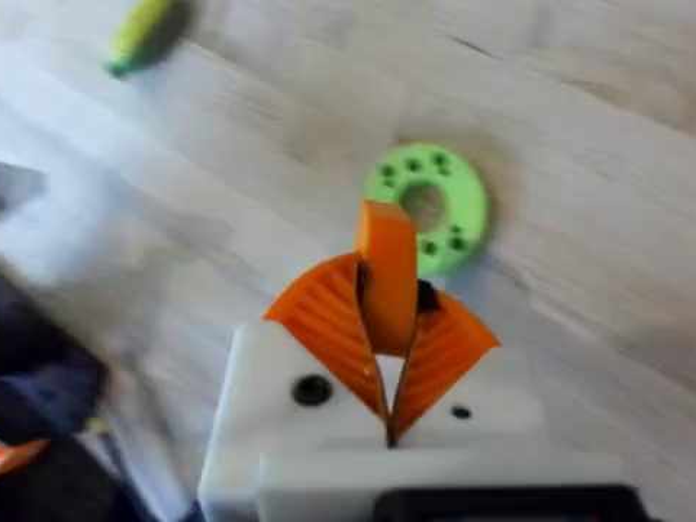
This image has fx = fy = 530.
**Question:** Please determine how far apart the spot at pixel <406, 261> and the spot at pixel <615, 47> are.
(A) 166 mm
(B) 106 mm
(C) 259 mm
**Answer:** C

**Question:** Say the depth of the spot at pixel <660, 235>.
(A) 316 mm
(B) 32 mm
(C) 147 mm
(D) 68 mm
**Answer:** A

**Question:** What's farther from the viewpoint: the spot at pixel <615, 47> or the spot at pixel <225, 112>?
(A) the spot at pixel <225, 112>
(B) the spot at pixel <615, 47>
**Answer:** A

